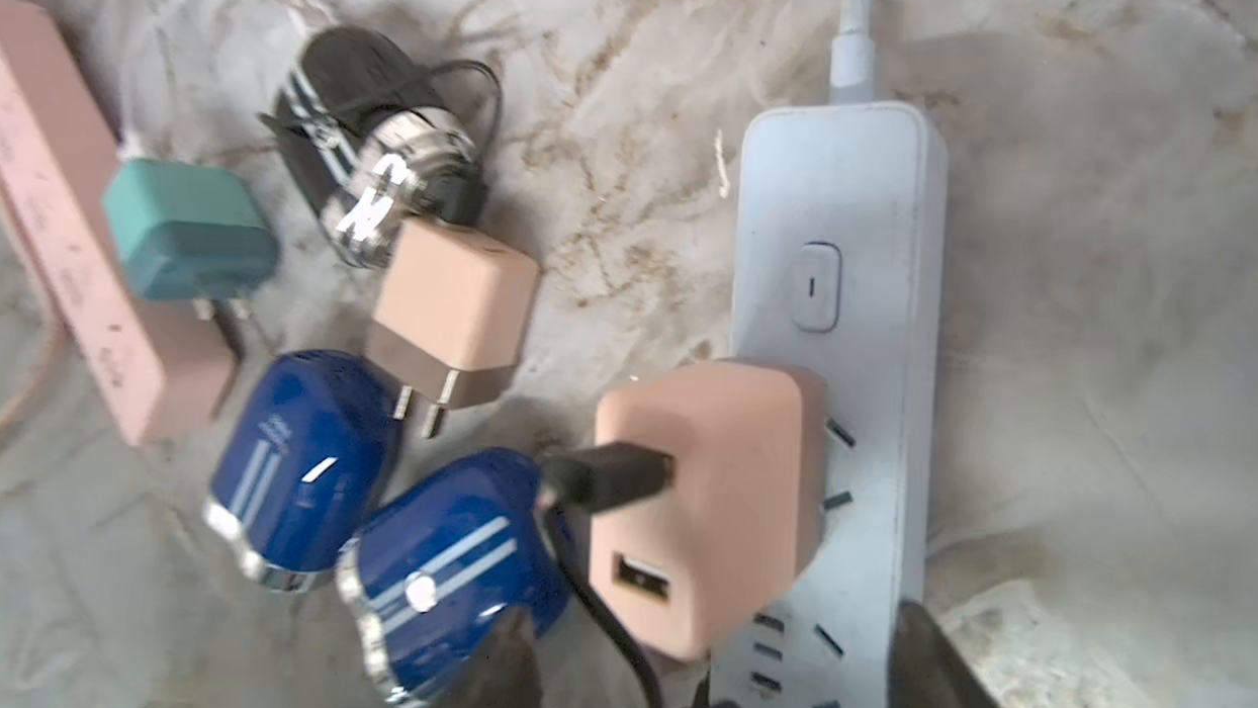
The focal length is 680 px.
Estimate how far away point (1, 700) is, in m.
0.357
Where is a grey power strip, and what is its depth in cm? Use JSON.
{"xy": [844, 172], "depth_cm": 14.6}
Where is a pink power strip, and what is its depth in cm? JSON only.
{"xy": [157, 353], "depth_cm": 25.2}
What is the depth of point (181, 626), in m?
0.293
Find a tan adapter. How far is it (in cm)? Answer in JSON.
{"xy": [460, 286], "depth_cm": 19.7}
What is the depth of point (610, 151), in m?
0.207
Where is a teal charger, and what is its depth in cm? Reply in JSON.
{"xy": [184, 218], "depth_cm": 24.4}
